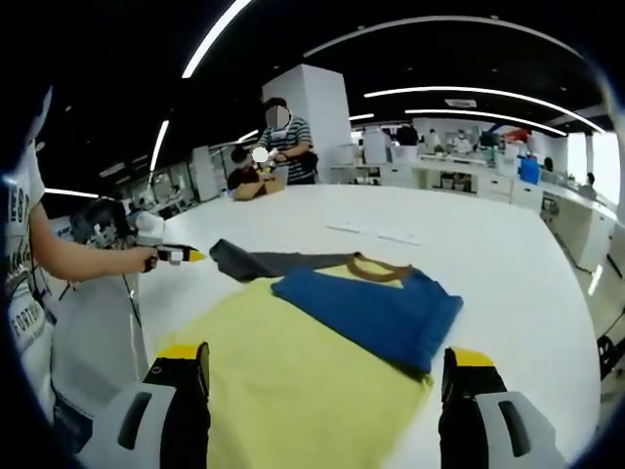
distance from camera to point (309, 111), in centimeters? 264.6 centimeters.
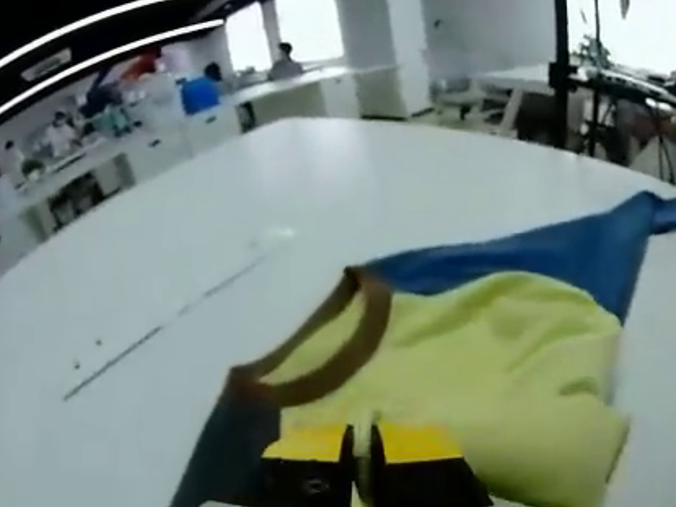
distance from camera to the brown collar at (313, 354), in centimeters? 21.9 centimeters.
